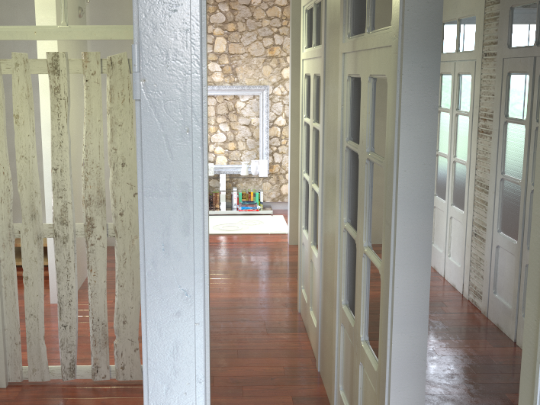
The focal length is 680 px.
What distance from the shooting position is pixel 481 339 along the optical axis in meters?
5.21

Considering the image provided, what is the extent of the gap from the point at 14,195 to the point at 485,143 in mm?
5085

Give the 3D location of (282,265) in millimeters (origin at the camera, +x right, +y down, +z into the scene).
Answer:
(128, 658, 7066)

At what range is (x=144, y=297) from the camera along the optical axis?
4.34 ft

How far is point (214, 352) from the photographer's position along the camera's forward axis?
4.87m

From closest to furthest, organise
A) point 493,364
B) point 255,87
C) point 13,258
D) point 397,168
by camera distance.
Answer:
point 397,168 → point 13,258 → point 493,364 → point 255,87

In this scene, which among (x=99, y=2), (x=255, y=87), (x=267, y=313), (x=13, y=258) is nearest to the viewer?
(x=13, y=258)

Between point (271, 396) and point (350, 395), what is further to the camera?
point (271, 396)

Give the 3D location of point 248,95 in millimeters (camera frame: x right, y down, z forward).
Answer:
(-311, -1519, 9570)

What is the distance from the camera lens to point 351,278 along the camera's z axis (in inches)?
151

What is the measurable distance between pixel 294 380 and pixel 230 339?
809 mm

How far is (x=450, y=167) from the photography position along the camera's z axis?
6526 mm

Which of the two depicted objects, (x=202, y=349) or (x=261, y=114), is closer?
(x=202, y=349)

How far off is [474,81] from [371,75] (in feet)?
10.5

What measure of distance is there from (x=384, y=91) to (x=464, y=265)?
2.39 metres

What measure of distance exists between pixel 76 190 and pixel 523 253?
381 cm

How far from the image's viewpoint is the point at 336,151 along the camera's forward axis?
12.6 ft

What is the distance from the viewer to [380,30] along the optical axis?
2785 mm

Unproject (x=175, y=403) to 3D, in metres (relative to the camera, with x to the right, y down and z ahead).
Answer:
(-0.19, 0.40, 1.34)

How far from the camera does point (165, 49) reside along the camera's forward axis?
1.21 meters

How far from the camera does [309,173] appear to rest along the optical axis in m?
5.03

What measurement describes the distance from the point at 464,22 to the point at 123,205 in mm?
3674

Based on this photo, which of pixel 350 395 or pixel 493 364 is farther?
pixel 493 364
